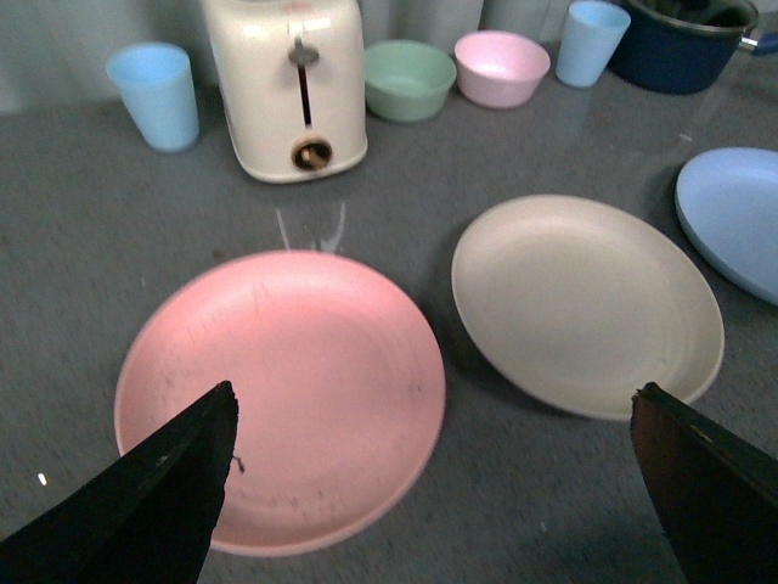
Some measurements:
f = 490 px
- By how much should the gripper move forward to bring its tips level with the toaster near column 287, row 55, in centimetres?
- 34.6 centimetres ahead.
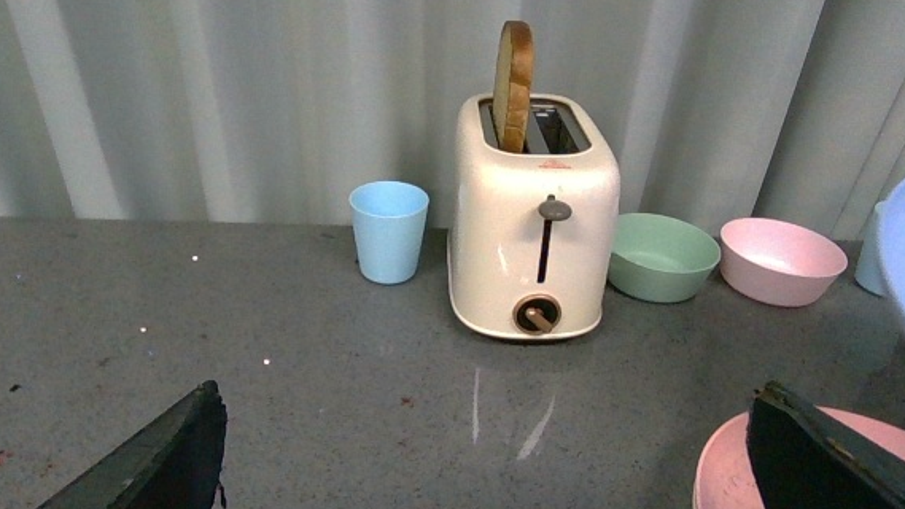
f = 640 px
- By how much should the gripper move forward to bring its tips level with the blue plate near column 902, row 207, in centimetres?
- 26.6 centimetres ahead.
